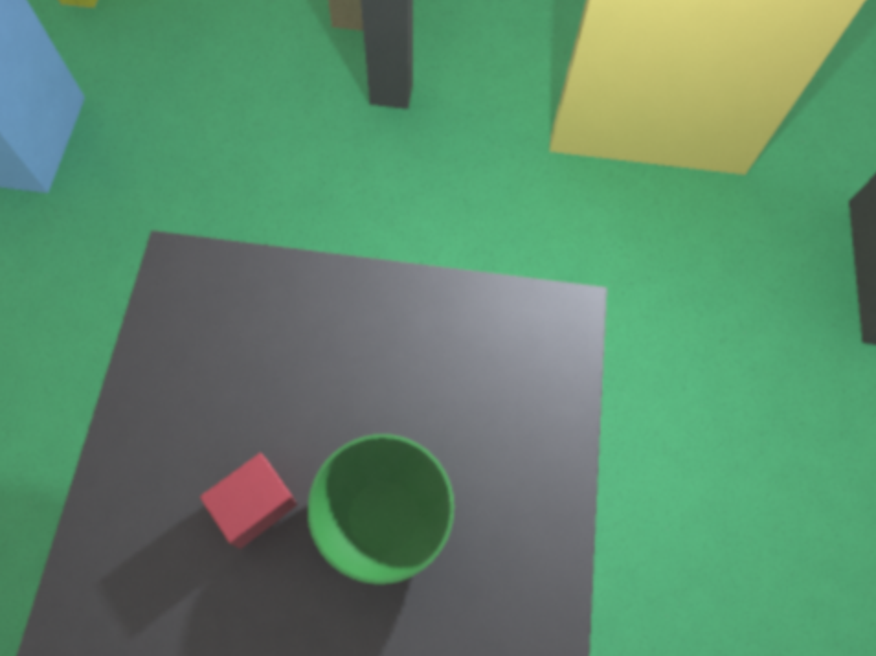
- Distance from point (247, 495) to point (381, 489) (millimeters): 166
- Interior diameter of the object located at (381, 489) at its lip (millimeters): 161
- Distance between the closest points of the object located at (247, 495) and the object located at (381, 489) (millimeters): 26
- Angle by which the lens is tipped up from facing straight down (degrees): 22
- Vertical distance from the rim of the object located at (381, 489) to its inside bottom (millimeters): 76
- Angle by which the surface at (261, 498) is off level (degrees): 0
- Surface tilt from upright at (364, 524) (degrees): 90
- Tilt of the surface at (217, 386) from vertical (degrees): 90
